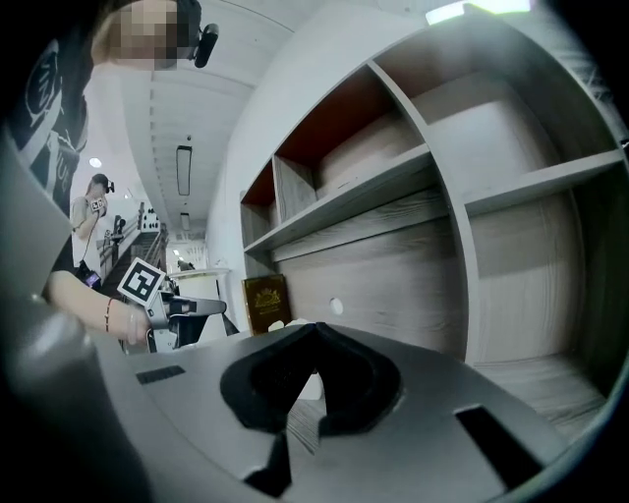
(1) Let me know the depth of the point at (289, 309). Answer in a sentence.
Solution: The point at (289, 309) has a depth from the camera of 56.3 centimeters.
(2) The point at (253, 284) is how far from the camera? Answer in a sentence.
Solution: The distance from the camera to the point at (253, 284) is 50.2 centimeters.
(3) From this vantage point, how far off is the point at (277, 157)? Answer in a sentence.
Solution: The depth of the point at (277, 157) is 35.6 centimeters.
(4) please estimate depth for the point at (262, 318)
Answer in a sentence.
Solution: The depth of the point at (262, 318) is 49.9 centimeters.
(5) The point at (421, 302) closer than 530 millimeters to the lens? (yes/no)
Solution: Yes
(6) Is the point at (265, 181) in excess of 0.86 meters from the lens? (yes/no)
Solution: No
